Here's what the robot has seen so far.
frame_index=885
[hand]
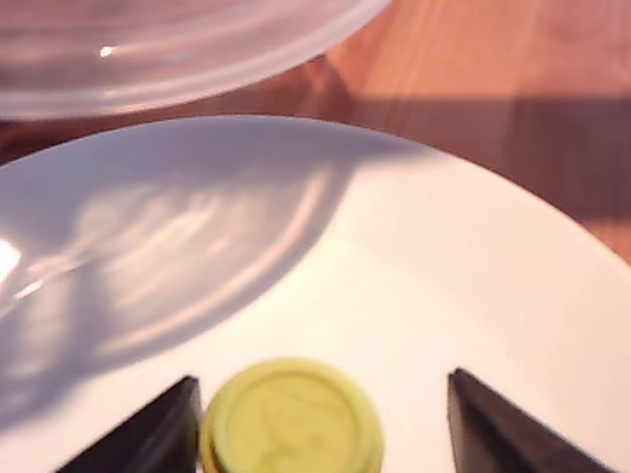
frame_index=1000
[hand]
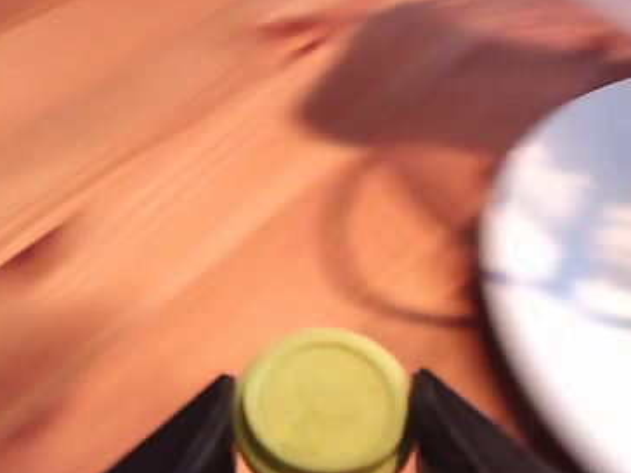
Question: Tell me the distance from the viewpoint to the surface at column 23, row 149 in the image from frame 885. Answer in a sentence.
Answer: Seen from the camera, the surface at column 23, row 149 in the image from frame 885 lies at a depth of 22.9 centimeters.

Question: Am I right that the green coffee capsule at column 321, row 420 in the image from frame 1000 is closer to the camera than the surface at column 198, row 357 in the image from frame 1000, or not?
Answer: yes

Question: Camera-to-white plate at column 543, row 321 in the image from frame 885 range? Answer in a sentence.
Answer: From where the picture was taken, the white plate at column 543, row 321 in the image from frame 885 is about 17.7 centimeters away.

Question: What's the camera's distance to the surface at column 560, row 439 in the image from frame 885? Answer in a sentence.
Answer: Relative to the camera, the surface at column 560, row 439 in the image from frame 885 sits at a depth of 10.5 centimeters.

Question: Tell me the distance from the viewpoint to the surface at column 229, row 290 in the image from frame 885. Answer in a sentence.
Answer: The estimated depth of the surface at column 229, row 290 in the image from frame 885 from the camera is 19.0 centimeters.

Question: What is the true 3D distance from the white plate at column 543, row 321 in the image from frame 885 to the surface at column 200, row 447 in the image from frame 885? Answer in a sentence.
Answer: The direct distance between the white plate at column 543, row 321 in the image from frame 885 and the surface at column 200, row 447 in the image from frame 885 works out to 8.8 centimeters.

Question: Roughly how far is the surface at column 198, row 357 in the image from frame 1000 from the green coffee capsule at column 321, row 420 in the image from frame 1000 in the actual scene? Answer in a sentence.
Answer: The vector from the surface at column 198, row 357 in the image from frame 1000 to the green coffee capsule at column 321, row 420 in the image from frame 1000 has a length of 10.3 centimeters.

